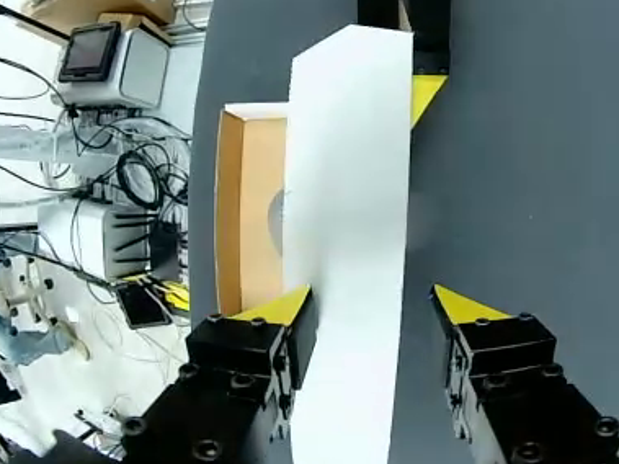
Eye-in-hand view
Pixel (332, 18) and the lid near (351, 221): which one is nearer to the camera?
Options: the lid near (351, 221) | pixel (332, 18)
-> the lid near (351, 221)
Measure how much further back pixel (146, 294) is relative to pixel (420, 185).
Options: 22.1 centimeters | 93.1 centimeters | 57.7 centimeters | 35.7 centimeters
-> 93.1 centimeters
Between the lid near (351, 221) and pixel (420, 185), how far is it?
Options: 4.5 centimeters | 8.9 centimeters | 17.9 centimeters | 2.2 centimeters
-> 17.9 centimeters
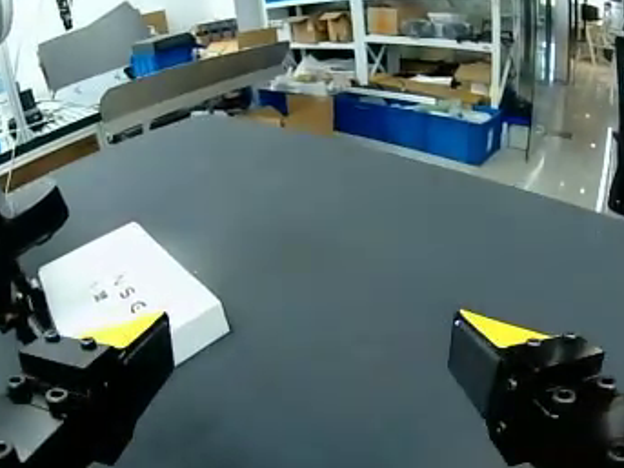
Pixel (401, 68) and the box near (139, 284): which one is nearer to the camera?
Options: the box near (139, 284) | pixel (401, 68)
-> the box near (139, 284)
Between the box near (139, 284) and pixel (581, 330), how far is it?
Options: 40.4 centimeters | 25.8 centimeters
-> 40.4 centimeters
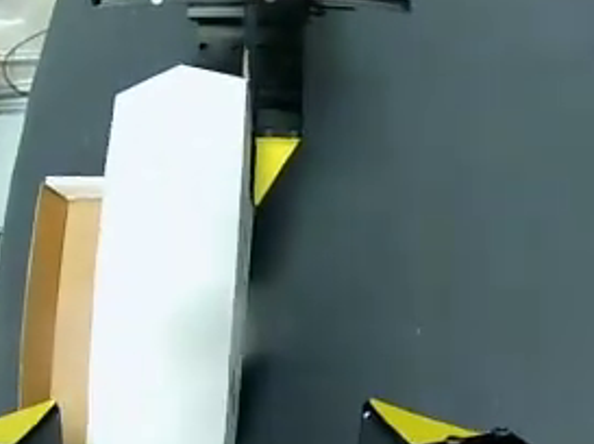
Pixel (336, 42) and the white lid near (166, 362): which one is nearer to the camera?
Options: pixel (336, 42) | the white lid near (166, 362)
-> the white lid near (166, 362)
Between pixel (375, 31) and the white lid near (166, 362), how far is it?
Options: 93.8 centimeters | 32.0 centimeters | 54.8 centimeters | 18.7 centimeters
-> 32.0 centimeters
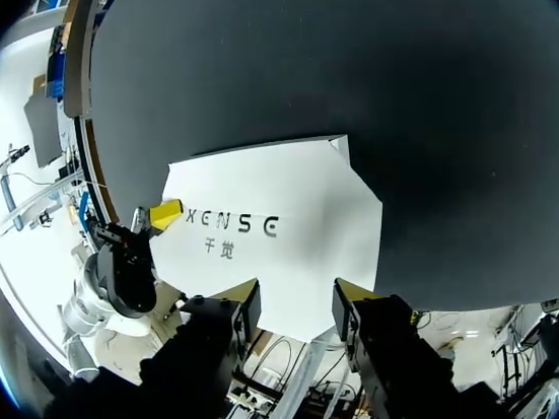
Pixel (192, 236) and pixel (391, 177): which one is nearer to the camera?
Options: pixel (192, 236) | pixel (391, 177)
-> pixel (391, 177)
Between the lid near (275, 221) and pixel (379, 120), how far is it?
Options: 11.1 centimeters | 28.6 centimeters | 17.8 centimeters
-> 11.1 centimeters
